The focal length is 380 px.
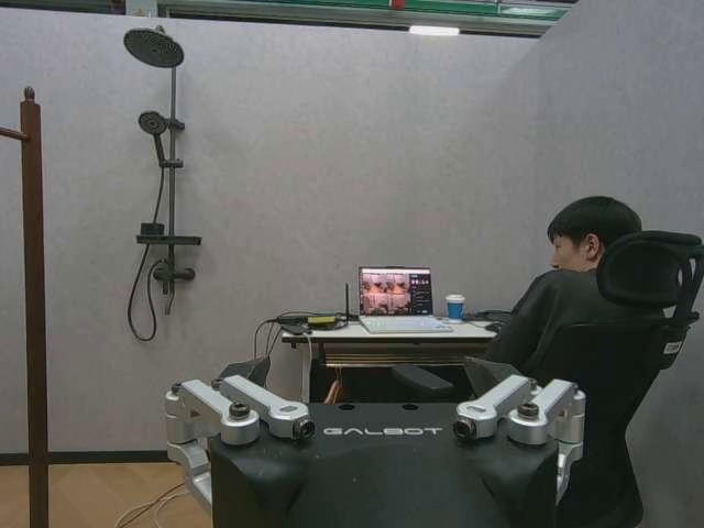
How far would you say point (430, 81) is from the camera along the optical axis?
1763mm

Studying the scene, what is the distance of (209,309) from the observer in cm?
169.9

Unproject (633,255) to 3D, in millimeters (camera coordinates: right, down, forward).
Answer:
(523, -13, 691)

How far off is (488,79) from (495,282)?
964 mm

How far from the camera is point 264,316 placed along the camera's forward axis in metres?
1.716

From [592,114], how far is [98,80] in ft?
6.752

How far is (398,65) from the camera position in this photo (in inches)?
68.80

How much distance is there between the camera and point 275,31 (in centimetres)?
169.7

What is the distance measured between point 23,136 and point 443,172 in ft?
5.056

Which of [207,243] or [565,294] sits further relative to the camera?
[207,243]

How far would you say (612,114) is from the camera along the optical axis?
4.361 ft

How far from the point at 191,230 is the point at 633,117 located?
173.6 cm

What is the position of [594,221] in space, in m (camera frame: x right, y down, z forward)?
(0.567, -0.095, 0.869)

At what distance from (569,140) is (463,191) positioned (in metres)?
0.471

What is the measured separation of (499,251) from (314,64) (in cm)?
122.5

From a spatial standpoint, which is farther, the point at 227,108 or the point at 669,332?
the point at 227,108

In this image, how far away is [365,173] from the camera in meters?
1.743

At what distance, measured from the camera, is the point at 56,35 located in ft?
5.363

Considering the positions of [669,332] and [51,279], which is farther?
[51,279]

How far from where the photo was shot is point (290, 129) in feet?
5.624

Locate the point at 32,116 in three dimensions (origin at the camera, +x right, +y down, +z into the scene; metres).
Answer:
(-0.920, -0.426, 1.085)
